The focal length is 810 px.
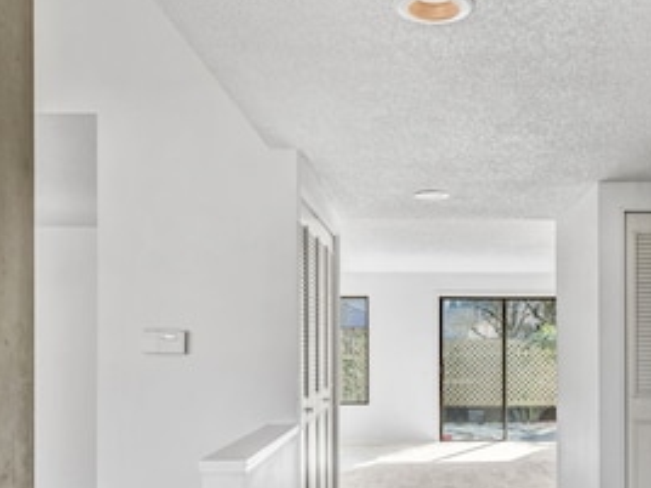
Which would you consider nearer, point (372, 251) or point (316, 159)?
point (316, 159)

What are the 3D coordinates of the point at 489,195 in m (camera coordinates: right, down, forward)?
(0.91, -0.26, 4.44)

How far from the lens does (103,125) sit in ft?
12.3

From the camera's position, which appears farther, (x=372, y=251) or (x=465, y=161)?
(x=372, y=251)

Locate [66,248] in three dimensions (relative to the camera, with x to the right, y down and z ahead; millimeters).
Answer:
(-1967, 73, 6755)

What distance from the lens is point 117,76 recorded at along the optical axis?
3.76 meters

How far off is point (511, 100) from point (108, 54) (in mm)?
1855

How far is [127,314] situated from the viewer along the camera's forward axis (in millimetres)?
3640

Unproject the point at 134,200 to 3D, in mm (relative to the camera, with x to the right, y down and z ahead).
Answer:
(-790, -169, 3688)

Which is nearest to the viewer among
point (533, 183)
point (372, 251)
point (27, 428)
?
point (27, 428)

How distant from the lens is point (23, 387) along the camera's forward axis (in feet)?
2.57

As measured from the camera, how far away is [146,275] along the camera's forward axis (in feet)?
11.9

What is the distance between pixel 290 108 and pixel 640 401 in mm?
2246

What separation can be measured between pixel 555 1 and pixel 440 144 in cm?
141

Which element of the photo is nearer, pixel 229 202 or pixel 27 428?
pixel 27 428

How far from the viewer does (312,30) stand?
2.27 metres

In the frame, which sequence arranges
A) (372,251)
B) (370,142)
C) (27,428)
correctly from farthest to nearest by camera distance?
(372,251) → (370,142) → (27,428)

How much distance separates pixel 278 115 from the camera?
10.0ft

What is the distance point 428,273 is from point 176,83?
6.75 m

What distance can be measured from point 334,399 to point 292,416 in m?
1.42

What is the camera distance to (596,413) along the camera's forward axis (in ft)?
12.7

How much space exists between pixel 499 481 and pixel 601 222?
3856 millimetres

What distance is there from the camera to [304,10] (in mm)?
2157
